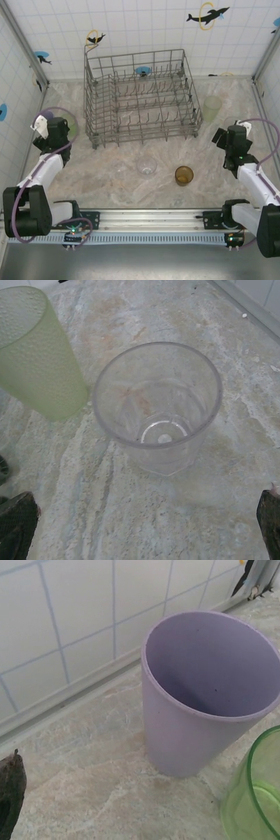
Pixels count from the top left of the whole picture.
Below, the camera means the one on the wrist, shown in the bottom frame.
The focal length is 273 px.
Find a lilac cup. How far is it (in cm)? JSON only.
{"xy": [208, 688], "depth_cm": 23.5}
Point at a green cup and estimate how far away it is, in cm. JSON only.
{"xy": [278, 791], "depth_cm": 24.1}
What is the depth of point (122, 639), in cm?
35.4
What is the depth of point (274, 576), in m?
0.49
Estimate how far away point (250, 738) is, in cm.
27.5
